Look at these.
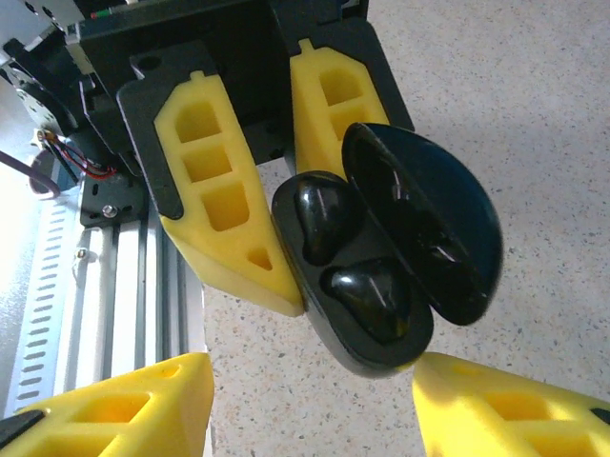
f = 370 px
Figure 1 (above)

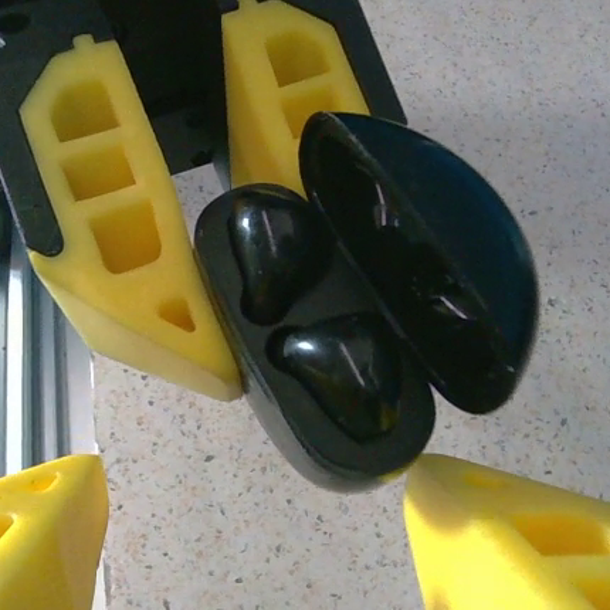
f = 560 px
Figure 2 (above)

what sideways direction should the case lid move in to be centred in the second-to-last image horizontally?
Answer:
left
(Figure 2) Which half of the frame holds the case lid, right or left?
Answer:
right
